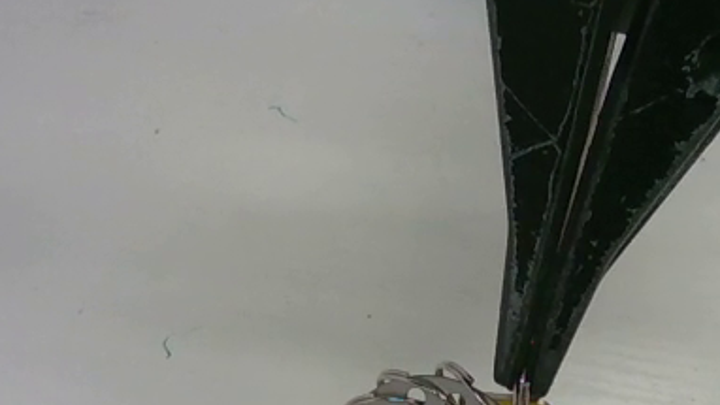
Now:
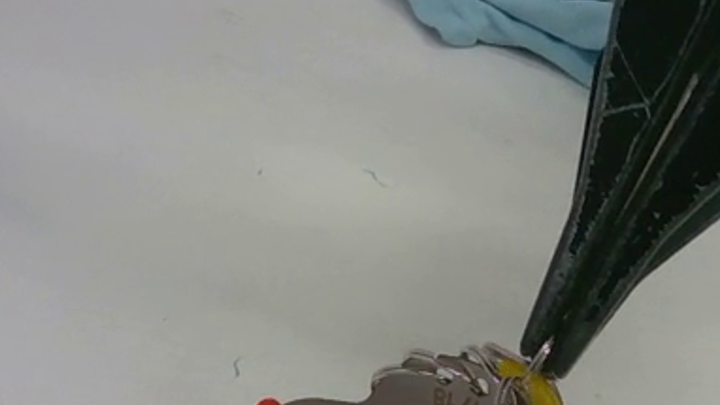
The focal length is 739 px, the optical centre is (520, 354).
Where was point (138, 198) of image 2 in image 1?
[29, 187]
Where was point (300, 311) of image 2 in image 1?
[225, 274]
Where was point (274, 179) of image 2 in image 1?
[173, 137]
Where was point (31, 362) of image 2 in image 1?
out of view
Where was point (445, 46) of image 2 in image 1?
out of view
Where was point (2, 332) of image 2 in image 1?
out of view
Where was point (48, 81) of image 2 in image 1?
out of view
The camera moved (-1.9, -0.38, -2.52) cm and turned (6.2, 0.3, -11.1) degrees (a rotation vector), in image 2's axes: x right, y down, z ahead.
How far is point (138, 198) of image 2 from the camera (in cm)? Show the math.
In image 1: (29, 187)
Lens distortion: too large to triangulate
Depth by eye ~ 35.3 cm
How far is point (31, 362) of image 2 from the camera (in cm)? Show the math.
In image 1: out of view, so can't triangulate
Depth by eye ~ 28.9 cm
